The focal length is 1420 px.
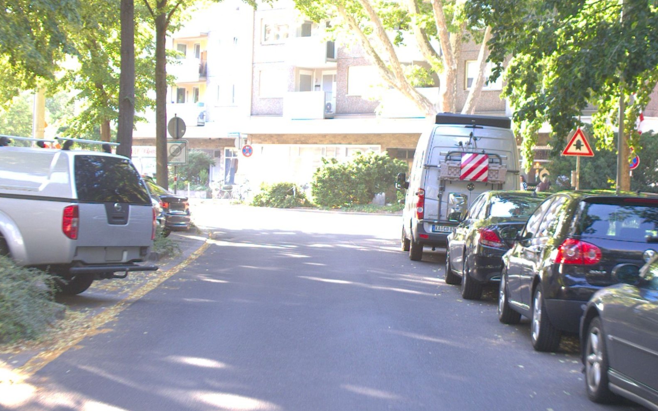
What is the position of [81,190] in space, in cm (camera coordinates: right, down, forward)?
(-277, -17, 1585)

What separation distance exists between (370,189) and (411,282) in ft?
122

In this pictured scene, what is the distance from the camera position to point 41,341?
41.2ft

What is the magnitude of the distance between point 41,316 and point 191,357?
221cm

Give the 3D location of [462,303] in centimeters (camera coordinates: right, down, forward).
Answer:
(166, 121, 1752)

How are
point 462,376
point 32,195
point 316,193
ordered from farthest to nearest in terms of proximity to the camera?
point 316,193, point 32,195, point 462,376

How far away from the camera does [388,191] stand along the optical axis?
5902cm

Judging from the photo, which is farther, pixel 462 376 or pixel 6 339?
pixel 6 339

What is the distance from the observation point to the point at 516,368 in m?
11.5

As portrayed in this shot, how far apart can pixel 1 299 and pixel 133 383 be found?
280 centimetres

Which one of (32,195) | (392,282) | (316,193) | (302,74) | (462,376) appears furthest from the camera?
(302,74)

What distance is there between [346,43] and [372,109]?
16.4ft

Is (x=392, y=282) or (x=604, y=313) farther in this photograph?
(x=392, y=282)

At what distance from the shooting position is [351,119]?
68.6m

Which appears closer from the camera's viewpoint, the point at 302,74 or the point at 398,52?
the point at 398,52

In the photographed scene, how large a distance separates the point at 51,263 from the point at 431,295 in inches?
202

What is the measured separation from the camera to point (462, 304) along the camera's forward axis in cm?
1739

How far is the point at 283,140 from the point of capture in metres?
74.6

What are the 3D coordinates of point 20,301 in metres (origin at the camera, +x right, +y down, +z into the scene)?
(-2.78, 0.86, 12.83)

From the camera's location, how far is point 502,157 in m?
25.7

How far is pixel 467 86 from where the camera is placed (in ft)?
183

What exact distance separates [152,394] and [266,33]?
6651 cm

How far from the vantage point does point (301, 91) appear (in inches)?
2849
